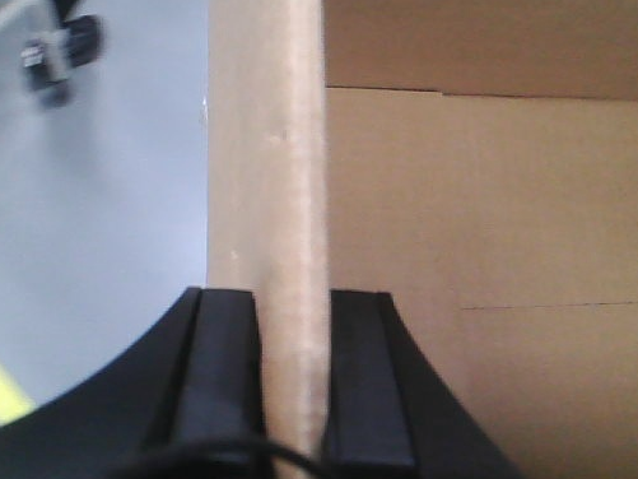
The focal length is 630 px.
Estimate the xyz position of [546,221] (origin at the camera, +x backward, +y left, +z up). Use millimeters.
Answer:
(-366, -128, 11)

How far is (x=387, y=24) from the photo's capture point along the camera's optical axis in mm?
303

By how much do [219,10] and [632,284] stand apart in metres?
0.271

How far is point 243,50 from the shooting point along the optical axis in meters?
0.156

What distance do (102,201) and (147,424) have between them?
1.271 meters

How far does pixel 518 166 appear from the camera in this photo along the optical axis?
14.66 inches

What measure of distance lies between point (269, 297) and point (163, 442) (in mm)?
34

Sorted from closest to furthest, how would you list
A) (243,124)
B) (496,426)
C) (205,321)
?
(205,321) → (243,124) → (496,426)

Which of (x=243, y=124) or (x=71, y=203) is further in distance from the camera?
(x=71, y=203)

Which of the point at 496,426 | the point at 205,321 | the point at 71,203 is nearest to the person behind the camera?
the point at 205,321

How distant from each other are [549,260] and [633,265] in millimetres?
51

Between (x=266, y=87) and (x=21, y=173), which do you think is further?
(x=21, y=173)

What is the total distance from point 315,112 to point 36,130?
1.396m

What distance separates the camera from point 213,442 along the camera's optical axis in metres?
0.076

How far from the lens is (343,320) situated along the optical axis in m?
0.103

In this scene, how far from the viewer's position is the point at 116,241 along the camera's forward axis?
1.257 meters

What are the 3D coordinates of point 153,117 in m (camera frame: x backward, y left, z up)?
(-1.455, 0.392, 0.288)

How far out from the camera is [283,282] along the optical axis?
102mm

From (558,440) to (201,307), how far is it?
0.275 metres

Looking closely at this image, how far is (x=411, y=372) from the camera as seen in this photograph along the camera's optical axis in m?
0.095

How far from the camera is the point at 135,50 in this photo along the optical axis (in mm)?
1525

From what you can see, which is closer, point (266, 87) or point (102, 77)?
point (266, 87)

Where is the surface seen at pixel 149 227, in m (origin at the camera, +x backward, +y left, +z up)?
(-1.354, 0.369, 0.026)
